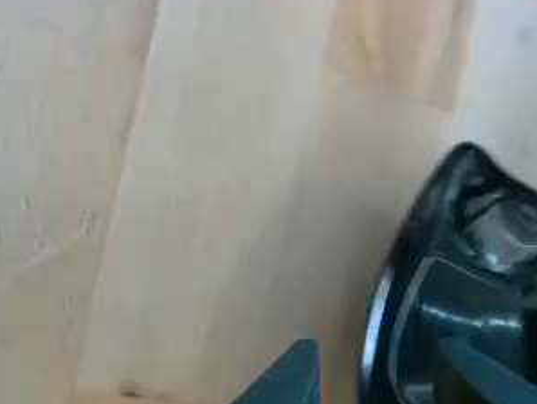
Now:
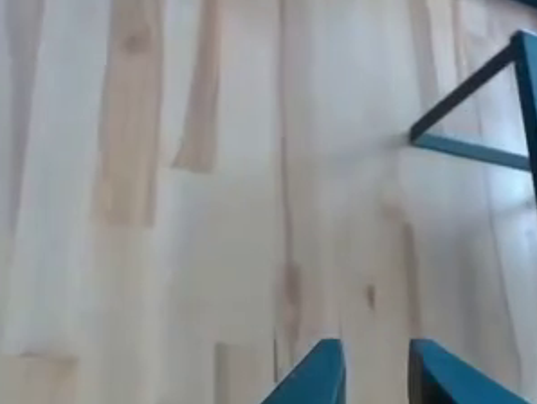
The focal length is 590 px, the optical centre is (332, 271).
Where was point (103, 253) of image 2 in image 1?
[341, 157]
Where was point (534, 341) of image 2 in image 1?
out of view
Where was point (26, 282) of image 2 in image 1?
[156, 203]
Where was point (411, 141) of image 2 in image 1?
out of view
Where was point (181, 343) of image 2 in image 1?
hidden
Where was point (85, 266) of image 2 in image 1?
[298, 182]
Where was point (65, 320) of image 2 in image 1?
[237, 315]
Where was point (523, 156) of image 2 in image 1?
out of view
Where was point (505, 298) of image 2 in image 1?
out of view
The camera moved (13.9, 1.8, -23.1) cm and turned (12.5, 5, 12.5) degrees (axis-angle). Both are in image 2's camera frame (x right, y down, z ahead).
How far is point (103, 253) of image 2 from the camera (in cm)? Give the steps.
In image 1: (341, 157)
Lens distortion: small
With the camera's turn undone = (341, 157) rotated by (-12.5, -5, -12.5) degrees = (279, 292)
Disparity in x = 279 - 103 = 176 px
Pixels from centre = 279 - 332 = -53 px
Depth = (focal length × move right - pixels from centre × move ahead) / disparity = (590 × 13.9 - (-53) × (-23.1)) / 176 = (8201 - 1224.3) / 176 = 6976.7 / 176 = 39.6 cm
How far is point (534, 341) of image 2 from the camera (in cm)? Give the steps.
In image 1: out of view, so can't triangulate
Depth by eye ≈ 53.9 cm
